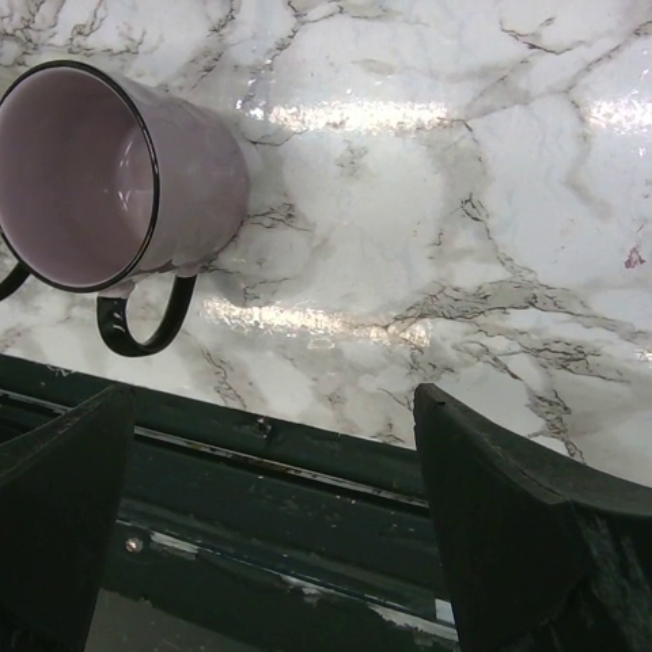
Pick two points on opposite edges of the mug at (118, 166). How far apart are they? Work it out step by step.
Actual size ≈ 9.2 cm
Edges: (50, 284), (161, 93)
Size in the image = √((161 - 50)² + (284 - 93)²) = 221 px
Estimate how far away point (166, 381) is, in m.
0.324
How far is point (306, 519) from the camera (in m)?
0.312
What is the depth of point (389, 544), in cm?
29.6
